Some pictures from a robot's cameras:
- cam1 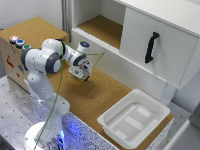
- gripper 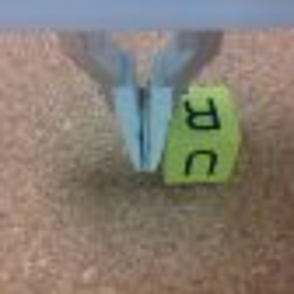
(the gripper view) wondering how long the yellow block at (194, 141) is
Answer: 5 cm
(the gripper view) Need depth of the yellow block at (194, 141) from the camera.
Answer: 16 cm
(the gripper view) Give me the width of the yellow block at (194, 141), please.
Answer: 3 cm
